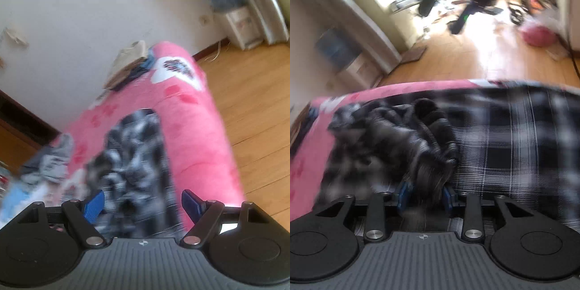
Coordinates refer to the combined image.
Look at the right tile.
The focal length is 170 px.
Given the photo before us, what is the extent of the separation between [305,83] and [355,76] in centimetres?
46.4

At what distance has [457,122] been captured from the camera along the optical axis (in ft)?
0.748

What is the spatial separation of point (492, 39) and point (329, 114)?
131.7 cm

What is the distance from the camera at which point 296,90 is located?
98.6 centimetres

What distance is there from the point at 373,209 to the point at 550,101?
0.227 m

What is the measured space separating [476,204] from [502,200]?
1.6cm

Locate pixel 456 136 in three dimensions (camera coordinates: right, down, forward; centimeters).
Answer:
(2.8, -1.1, 21.9)

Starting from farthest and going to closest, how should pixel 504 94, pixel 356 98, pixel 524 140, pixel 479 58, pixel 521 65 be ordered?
pixel 479 58 → pixel 521 65 → pixel 356 98 → pixel 504 94 → pixel 524 140

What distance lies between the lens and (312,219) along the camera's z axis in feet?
0.190

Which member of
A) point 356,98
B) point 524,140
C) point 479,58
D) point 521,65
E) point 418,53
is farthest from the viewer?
point 418,53

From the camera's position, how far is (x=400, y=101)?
28.9 cm

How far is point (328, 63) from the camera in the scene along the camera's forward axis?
1169 mm

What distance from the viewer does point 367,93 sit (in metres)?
0.409

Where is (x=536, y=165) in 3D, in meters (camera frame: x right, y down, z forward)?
(0.112, 0.022, 0.158)

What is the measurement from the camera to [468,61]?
3.589 ft

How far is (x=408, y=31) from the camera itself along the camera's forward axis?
144.0 centimetres

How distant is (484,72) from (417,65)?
0.624m

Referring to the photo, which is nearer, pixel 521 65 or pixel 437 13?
pixel 521 65

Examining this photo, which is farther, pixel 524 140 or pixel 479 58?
pixel 479 58

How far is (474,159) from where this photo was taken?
195 millimetres

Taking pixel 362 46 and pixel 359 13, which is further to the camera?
pixel 362 46

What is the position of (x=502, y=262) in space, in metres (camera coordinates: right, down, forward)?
(0.025, 0.041, 0.045)

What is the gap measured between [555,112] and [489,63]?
1000 mm
